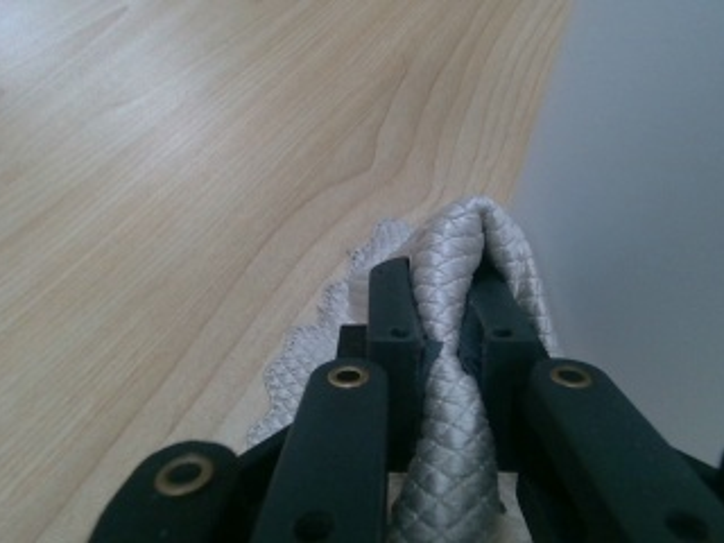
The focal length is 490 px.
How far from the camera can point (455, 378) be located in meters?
0.084

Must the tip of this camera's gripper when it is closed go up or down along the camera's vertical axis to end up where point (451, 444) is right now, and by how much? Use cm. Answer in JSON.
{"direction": "down", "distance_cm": 2.1}

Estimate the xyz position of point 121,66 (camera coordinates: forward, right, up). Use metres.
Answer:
(0.216, -0.105, 0.090)

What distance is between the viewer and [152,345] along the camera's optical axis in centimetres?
14.4

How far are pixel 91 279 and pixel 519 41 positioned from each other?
0.653ft

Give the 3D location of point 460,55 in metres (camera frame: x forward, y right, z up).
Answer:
(0.213, 0.044, 0.095)

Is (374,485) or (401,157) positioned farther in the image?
(401,157)

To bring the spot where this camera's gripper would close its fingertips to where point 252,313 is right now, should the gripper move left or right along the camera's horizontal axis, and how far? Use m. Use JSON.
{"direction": "left", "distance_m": 0.047}

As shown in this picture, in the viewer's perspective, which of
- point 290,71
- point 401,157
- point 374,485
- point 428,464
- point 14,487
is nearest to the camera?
point 374,485

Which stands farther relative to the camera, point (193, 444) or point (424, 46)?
point (424, 46)

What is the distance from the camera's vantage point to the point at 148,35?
0.229 metres

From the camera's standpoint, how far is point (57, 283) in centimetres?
15.6

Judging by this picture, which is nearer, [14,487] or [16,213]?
[14,487]

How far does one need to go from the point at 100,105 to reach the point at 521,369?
200 mm

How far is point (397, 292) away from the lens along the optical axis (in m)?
0.095

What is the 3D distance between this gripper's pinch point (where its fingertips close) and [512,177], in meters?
0.084

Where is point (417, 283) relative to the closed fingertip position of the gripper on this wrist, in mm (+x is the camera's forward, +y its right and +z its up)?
(-14, -3, 4)

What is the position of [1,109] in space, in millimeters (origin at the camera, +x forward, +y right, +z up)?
(203, -147, 66)

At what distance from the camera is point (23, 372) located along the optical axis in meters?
0.141

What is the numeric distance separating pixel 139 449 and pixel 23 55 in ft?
0.641

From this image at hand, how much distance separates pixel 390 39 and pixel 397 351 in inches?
7.29

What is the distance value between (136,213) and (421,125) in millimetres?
109

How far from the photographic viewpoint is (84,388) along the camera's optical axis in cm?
13.7

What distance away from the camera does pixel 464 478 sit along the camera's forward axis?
0.075 meters

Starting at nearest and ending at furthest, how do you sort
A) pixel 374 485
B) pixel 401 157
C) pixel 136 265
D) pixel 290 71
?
pixel 374 485 < pixel 136 265 < pixel 401 157 < pixel 290 71

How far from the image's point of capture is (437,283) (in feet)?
0.312

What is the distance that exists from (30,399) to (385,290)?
0.108 metres
